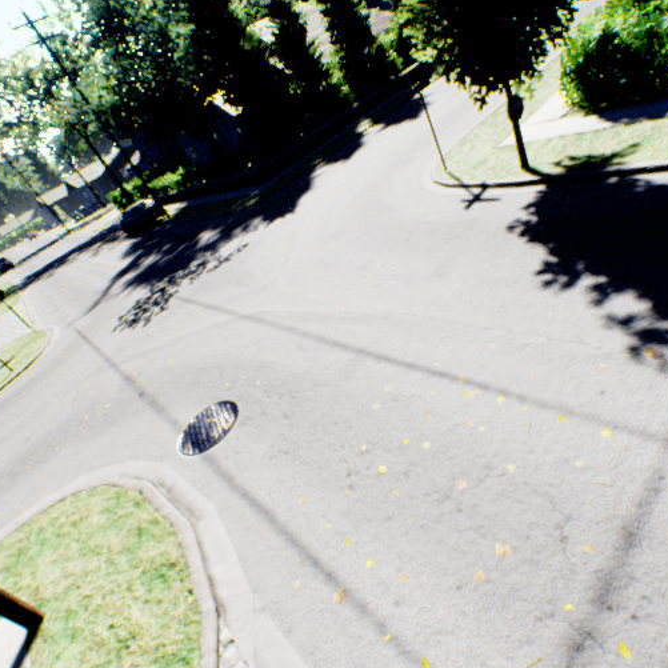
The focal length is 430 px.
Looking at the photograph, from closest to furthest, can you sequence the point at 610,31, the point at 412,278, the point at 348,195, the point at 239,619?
the point at 239,619
the point at 412,278
the point at 610,31
the point at 348,195

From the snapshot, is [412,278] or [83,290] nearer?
[412,278]

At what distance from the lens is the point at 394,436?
5248 mm

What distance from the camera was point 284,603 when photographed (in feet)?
14.1

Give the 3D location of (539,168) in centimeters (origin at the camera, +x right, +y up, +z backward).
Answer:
(443, 357, -893)

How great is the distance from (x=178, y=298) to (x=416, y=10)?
10.2 meters

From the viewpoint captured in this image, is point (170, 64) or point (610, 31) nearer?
point (610, 31)

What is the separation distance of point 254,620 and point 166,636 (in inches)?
39.3

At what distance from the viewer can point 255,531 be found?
16.8 feet

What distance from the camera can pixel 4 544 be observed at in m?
7.17

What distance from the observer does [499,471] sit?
14.0 feet

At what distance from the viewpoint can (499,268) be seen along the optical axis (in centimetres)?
696

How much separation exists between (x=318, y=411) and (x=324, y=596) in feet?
8.33

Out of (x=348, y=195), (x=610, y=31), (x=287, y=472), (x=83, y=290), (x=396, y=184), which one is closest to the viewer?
(x=287, y=472)

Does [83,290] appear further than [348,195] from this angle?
Yes

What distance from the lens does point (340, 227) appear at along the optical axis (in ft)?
39.2

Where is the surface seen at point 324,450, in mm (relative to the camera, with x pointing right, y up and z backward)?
(-115, -1497, -5619)

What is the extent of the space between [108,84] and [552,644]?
111 feet

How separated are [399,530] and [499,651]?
1.29 m

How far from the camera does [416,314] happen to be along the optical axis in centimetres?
703

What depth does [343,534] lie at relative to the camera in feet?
15.0

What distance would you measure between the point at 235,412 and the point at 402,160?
1108 cm

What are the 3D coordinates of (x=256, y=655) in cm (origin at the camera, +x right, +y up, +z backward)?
(-70, -292, -404)
